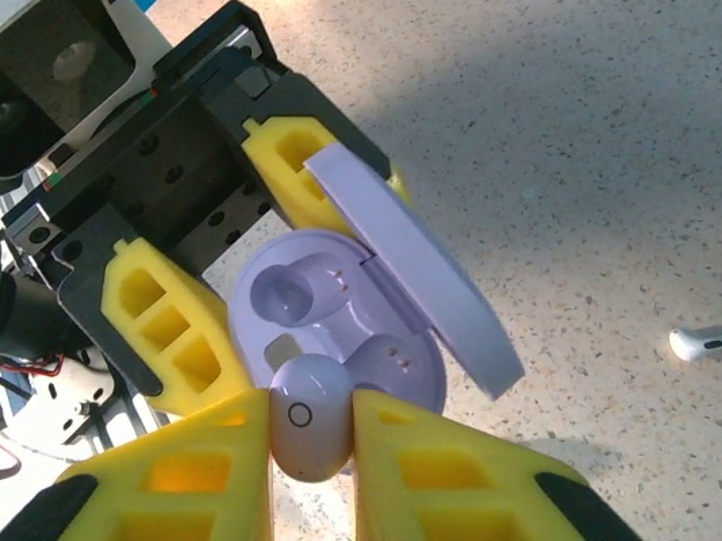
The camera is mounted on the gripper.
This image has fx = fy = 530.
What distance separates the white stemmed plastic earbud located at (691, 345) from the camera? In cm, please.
about 24.9 centimeters
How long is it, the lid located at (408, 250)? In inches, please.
about 2.2 inches
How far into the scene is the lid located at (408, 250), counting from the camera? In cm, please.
about 8.7 centimeters
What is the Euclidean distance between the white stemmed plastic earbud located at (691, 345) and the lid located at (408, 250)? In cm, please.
about 23.9 centimeters
